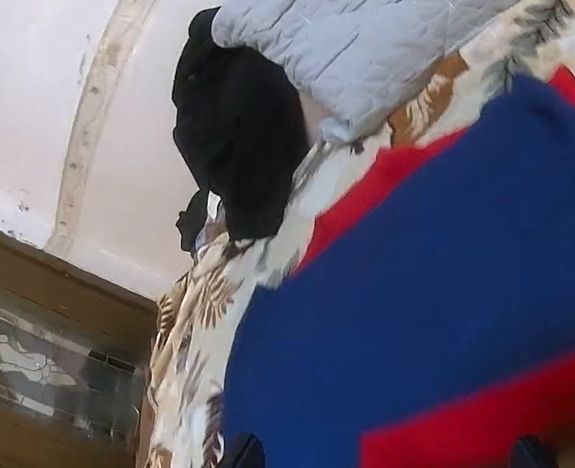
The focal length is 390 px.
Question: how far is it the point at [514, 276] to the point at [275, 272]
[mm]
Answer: About 386 mm

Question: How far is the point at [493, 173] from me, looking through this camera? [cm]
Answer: About 22.3 cm

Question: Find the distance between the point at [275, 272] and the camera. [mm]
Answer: About 533 mm

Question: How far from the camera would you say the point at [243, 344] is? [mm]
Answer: About 419 mm

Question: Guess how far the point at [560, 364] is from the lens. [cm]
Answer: About 12.5 cm

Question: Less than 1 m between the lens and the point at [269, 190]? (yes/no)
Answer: Yes

